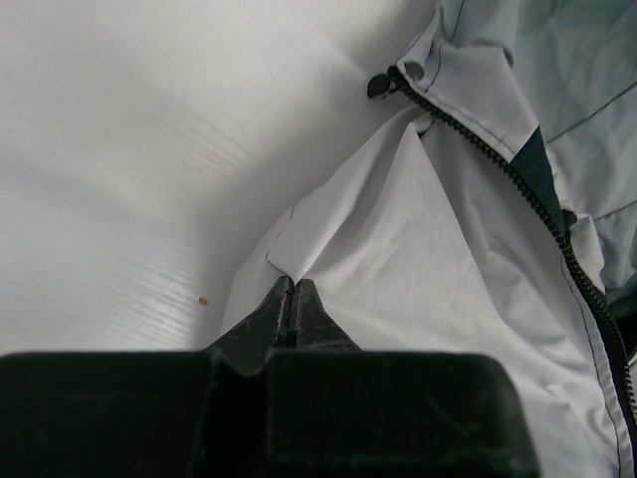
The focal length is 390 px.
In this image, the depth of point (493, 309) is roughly 11.0 inches.
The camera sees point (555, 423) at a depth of 12.8 inches.
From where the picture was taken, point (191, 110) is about 8.3 inches away.
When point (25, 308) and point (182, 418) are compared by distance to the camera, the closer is point (182, 418).
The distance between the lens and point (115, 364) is 1.3 inches.
